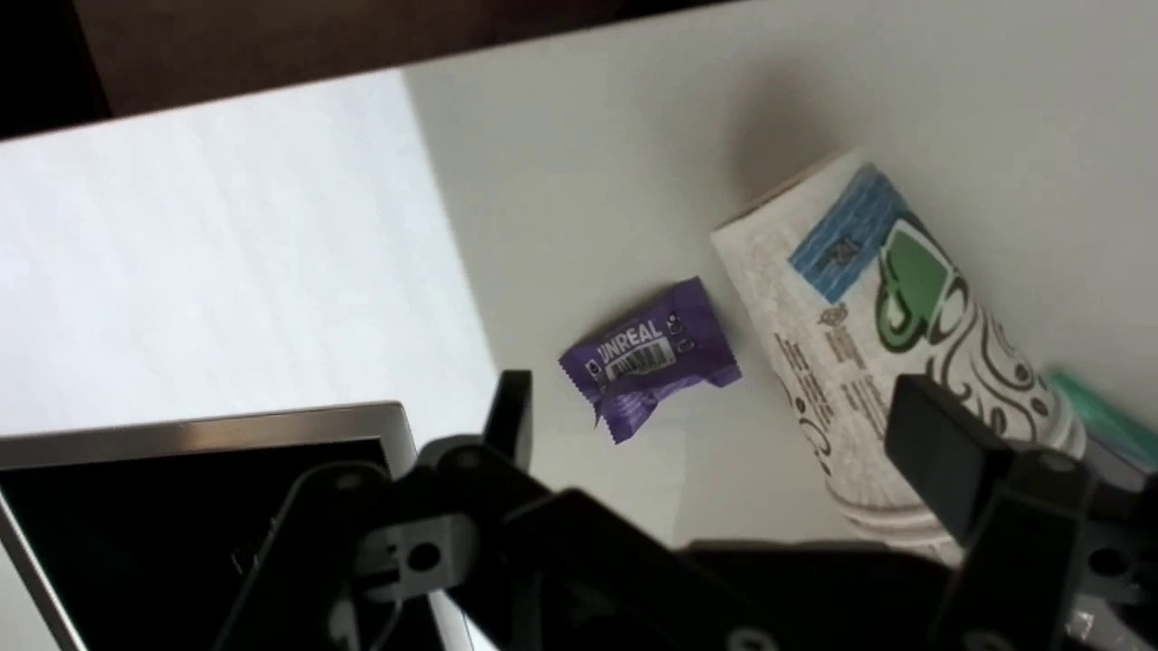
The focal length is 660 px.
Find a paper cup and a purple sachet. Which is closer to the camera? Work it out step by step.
Paper cup: pixel (869, 334), depth ≈ 20.9 cm
Purple sachet: pixel (654, 358), depth ≈ 28.7 cm
Depths: 20.9 < 28.7
Closer to the camera: paper cup
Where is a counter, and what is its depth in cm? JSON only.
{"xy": [560, 209], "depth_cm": 28.4}
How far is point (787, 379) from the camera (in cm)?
23.0
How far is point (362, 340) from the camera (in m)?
0.322
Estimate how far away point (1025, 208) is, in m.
0.255
